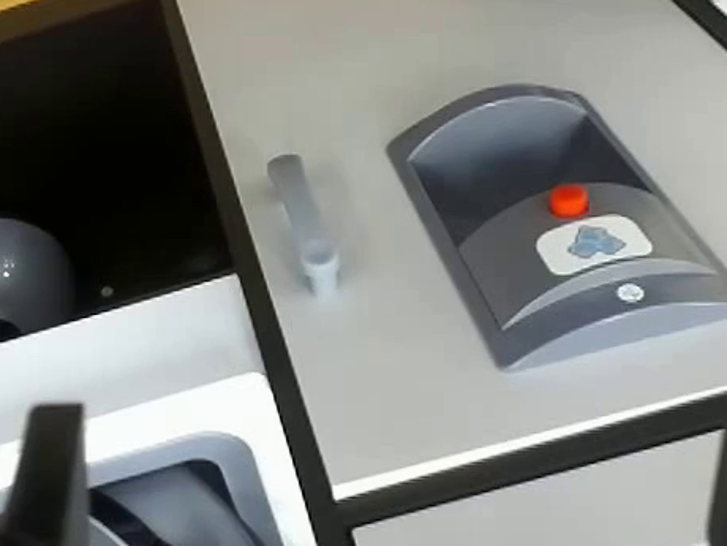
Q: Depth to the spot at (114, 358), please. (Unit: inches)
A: 22.4in
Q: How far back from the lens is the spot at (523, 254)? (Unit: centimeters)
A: 53.5cm
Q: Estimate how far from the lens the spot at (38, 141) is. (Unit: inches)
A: 36.3in
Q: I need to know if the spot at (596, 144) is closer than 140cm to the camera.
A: Yes
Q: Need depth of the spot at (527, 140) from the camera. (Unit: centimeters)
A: 64.7cm
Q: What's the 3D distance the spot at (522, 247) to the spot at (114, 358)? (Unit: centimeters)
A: 20.4cm
